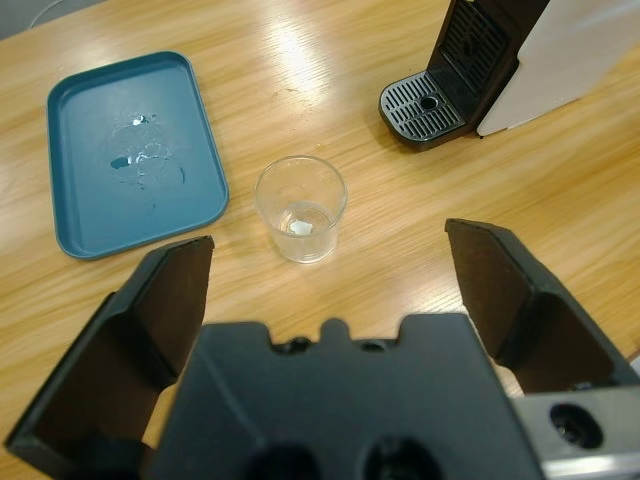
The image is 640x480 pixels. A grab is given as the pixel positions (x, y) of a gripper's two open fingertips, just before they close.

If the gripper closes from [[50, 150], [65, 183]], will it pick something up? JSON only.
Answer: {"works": false, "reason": "too_narrow"}

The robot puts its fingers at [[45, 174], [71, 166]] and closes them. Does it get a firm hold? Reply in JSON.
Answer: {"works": true}

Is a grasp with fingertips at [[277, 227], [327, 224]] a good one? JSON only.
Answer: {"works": false, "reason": "too_narrow"}

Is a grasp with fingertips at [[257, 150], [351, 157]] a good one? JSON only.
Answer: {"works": false, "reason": "misses"}

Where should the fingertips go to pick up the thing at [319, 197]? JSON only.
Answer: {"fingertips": [[249, 213], [354, 204]]}

